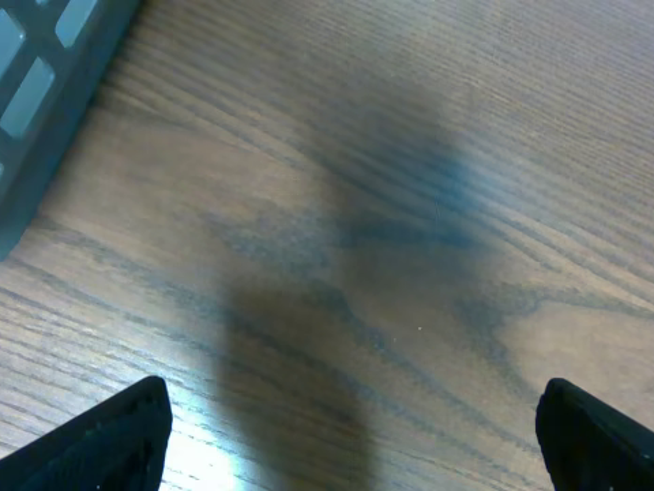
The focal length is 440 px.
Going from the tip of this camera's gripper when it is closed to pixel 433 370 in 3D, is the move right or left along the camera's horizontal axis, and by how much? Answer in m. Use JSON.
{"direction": "right", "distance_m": 0.043}

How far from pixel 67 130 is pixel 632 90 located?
0.922 ft

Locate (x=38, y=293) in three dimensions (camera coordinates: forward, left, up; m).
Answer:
(0.180, 0.114, -0.019)

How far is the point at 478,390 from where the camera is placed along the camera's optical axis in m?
0.19

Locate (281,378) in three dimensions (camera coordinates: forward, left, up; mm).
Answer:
(183, 18, -55)

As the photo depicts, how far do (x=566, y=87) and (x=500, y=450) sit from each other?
0.606ft

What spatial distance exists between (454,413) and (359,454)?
0.04 meters

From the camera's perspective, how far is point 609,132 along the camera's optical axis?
22.5 cm

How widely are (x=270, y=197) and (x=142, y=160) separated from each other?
0.06m

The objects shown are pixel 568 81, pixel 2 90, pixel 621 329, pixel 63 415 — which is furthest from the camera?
pixel 568 81

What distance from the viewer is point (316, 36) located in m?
0.22

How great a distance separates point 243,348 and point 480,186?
0.13 meters

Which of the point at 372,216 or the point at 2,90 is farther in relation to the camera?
the point at 372,216

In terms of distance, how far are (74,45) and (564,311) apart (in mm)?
232

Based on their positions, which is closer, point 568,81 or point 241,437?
point 241,437

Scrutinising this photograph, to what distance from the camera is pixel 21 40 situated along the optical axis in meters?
0.14

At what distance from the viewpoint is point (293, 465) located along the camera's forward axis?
17.6 centimetres

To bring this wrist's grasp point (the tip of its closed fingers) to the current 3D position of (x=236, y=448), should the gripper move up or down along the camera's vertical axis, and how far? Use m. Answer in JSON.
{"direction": "down", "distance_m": 0.046}

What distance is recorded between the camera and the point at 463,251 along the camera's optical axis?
20.2cm

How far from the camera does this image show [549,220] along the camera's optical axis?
0.21 meters

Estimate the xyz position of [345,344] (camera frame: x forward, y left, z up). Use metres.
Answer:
(0.188, -0.008, -0.042)

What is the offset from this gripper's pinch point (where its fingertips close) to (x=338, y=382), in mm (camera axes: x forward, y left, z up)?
(90, -1, -23)

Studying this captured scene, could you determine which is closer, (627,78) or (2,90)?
(2,90)

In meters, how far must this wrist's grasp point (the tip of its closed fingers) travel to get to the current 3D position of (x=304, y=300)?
0.10

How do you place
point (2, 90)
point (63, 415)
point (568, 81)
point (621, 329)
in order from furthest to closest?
point (568, 81)
point (621, 329)
point (63, 415)
point (2, 90)

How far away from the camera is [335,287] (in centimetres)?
19.3

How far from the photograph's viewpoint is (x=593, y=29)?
23.8cm
